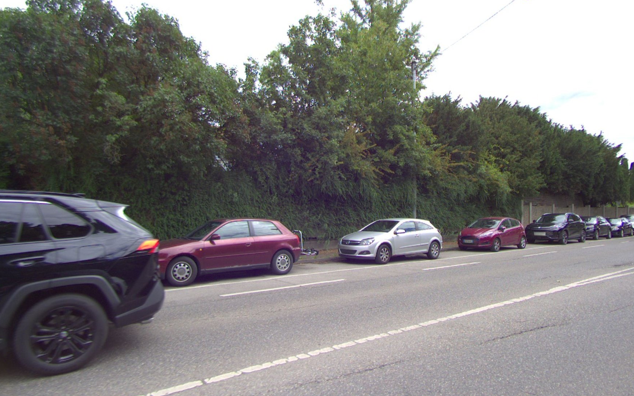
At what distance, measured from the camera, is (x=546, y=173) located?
27.1 metres

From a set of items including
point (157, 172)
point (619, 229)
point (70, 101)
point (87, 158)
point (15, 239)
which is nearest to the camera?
point (15, 239)

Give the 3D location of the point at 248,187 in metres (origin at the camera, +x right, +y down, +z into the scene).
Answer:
(-2.37, -0.33, 12.31)

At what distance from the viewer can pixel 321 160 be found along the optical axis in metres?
13.0

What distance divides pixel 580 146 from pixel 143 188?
103 feet

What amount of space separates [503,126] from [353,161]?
14.6 metres

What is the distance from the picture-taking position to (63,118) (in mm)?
8165

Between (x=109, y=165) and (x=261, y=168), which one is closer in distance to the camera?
(x=109, y=165)

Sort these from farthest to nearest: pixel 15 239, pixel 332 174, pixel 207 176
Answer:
pixel 332 174
pixel 207 176
pixel 15 239

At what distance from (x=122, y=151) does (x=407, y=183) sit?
1161 centimetres

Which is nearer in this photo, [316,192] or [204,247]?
[204,247]

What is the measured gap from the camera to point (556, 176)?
2820 centimetres

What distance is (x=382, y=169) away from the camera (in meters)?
16.6

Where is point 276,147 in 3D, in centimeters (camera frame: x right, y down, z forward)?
(-162, -197, 1444)

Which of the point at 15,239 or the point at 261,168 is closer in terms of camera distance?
the point at 15,239

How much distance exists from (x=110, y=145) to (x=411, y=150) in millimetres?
11206

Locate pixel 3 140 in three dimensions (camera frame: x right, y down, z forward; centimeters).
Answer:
(-754, -133, 855)

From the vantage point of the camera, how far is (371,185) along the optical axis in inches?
605

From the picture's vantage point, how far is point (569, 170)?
28841 mm

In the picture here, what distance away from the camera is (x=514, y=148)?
23000 mm

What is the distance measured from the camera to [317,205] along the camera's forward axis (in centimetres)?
1422

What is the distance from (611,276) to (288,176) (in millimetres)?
9265

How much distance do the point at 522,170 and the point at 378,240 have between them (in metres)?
16.5
